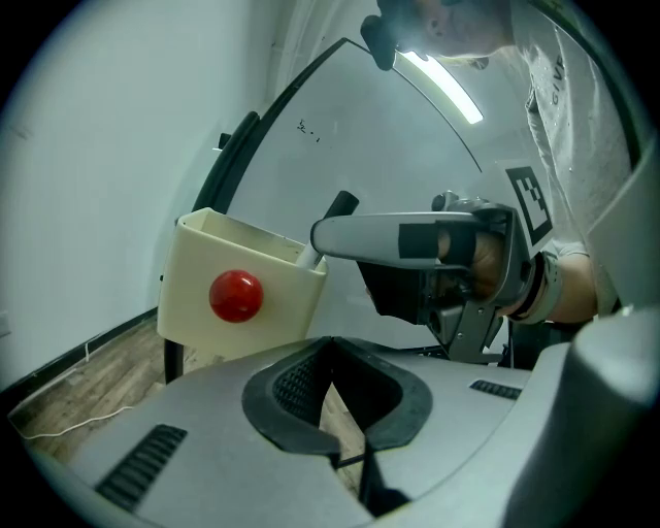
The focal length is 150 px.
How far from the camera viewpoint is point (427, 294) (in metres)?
0.11

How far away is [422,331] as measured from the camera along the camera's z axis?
0.32 m

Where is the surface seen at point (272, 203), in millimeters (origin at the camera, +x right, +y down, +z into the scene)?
(-77, -81, 200)

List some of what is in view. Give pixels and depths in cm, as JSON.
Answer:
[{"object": "bin", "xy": [197, 257], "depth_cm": 8.3}]

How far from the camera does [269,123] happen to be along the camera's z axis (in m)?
0.19

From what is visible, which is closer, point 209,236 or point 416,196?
point 209,236

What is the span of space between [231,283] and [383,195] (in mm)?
292

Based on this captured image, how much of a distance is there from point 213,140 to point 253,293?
1068 mm

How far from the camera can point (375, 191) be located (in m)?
0.27

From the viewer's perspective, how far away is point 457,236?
7.4 cm

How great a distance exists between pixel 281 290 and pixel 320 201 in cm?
16.7

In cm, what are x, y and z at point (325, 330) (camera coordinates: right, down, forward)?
(-0.6, 10.7, 23.5)

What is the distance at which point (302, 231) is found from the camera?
0.22 metres

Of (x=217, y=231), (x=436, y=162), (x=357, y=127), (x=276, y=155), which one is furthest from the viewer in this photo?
(x=436, y=162)

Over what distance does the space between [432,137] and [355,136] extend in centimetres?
36.2

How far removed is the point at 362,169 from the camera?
258 millimetres

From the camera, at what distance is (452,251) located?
0.08 meters

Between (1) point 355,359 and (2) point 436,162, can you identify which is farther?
(2) point 436,162
